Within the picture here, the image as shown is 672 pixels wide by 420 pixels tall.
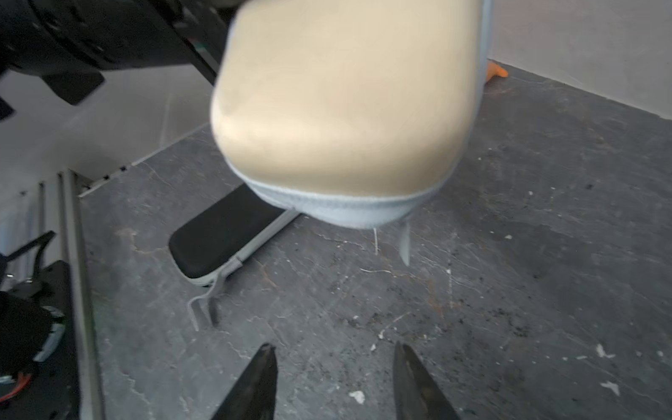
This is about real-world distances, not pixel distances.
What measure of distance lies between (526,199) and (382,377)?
247mm

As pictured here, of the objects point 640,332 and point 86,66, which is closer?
point 86,66

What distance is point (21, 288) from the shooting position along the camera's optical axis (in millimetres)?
352

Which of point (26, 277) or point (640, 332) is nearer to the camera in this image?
point (640, 332)

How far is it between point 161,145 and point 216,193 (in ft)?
0.842

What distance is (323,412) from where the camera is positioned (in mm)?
247

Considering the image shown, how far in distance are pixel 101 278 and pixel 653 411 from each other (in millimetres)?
551

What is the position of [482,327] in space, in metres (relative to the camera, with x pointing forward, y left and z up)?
(0.263, -0.134, -0.100)

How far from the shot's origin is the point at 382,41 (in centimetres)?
6.0

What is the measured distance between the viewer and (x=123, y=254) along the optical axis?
0.380 meters

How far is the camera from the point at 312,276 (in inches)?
12.51

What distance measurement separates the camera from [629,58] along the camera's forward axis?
0.374 metres

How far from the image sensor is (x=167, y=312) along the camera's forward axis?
12.67 inches

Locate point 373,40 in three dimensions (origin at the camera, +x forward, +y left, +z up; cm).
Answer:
(6.1, -0.8, 3.5)

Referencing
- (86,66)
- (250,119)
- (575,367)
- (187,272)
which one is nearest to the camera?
(250,119)

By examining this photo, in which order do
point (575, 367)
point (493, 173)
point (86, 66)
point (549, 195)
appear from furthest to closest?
point (493, 173), point (549, 195), point (575, 367), point (86, 66)

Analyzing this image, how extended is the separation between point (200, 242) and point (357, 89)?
300 millimetres

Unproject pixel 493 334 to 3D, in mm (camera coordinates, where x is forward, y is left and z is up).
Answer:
(259, -141, -103)

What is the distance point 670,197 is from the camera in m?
0.302

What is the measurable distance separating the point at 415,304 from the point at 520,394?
0.100 metres

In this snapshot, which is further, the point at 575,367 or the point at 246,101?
the point at 575,367

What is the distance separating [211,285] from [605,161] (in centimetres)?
47.5

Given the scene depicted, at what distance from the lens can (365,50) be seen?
61mm
